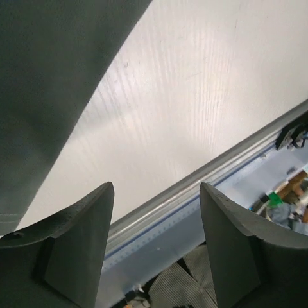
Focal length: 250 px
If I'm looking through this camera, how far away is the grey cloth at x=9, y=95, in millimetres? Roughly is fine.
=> About 114 mm.
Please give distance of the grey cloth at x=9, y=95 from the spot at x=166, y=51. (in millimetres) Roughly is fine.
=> About 94 mm.
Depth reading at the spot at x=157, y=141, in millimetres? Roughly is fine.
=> About 232 mm.
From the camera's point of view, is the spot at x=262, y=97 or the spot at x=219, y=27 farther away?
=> The spot at x=262, y=97.
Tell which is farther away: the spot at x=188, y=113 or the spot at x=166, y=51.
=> The spot at x=188, y=113.
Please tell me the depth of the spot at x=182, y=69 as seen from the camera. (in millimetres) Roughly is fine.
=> About 181 mm.
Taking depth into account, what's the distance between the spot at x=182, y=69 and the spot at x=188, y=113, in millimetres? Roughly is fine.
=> About 56 mm.
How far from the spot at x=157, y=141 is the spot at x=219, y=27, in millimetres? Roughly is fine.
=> About 105 mm.
